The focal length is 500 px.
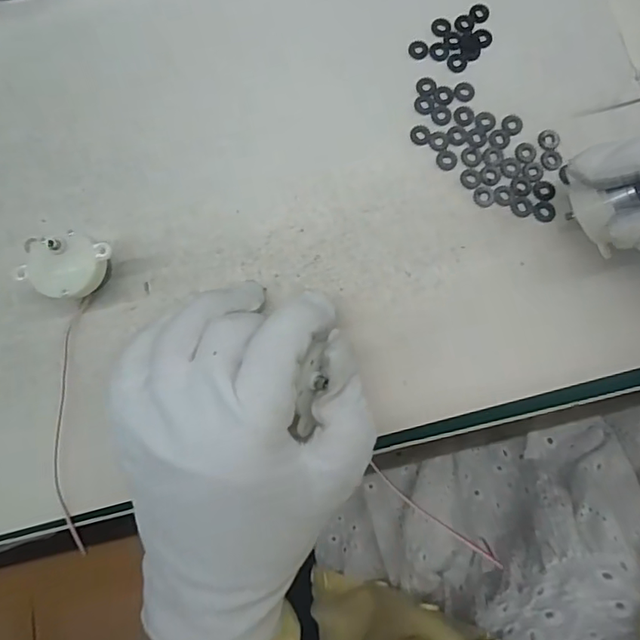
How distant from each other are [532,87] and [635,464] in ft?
0.871

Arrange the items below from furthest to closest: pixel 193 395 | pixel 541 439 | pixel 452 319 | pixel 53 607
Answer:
pixel 53 607 > pixel 541 439 > pixel 452 319 > pixel 193 395

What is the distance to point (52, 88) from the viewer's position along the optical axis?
0.828ft

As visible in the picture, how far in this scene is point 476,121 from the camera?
0.249 meters

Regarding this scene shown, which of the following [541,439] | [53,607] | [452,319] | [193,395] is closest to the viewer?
[193,395]

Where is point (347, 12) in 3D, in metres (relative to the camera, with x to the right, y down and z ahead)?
(0.016, -0.171, 0.252)

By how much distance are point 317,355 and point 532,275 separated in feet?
0.388

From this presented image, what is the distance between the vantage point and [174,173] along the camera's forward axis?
0.827 ft

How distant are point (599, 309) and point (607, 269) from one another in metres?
0.020

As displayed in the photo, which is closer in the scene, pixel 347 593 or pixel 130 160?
pixel 130 160

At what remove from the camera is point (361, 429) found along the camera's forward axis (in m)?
0.214

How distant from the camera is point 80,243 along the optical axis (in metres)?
0.229

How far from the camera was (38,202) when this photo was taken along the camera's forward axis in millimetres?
253

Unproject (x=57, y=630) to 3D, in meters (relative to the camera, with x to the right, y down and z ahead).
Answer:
(-0.233, 0.268, 0.495)

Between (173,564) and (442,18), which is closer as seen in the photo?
(173,564)

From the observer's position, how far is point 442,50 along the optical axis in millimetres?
250

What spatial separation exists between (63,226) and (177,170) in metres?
0.064

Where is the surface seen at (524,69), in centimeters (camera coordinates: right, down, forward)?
(11.0, -13.5, 24.9)

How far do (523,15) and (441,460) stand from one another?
0.305m

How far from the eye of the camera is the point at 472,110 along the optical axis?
24.9 centimetres

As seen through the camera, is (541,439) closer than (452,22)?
No

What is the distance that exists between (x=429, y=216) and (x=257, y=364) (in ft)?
0.387

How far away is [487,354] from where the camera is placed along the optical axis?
251 millimetres
